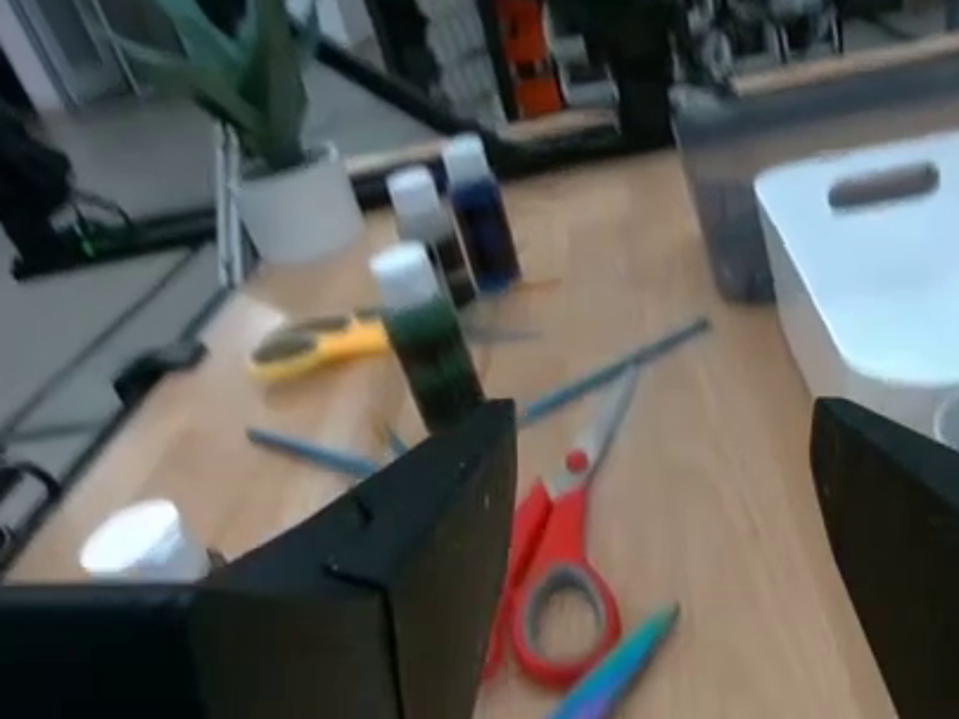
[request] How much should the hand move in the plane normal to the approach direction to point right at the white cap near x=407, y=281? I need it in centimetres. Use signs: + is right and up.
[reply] [-8.9, -6.0]
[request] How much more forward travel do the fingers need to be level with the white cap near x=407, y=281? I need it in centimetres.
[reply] 22.9
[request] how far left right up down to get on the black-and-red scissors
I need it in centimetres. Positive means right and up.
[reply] [-2.3, -14.3]
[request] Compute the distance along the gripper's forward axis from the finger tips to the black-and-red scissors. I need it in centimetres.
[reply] 14.0
